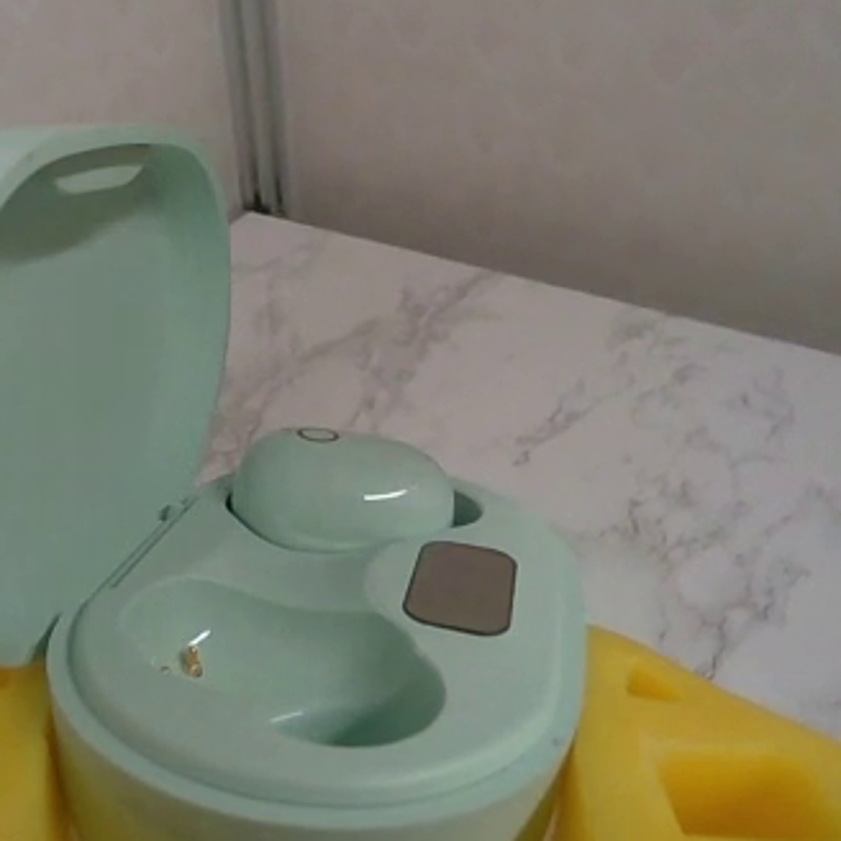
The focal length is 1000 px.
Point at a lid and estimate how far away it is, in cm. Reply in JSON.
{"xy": [24, 344], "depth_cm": 8.3}
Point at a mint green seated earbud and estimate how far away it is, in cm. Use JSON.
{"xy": [316, 491], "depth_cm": 9.2}
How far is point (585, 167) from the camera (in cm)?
75.2
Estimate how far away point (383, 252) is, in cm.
79.8
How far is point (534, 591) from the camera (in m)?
0.082
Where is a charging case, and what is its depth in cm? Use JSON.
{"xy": [326, 698], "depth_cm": 7.4}
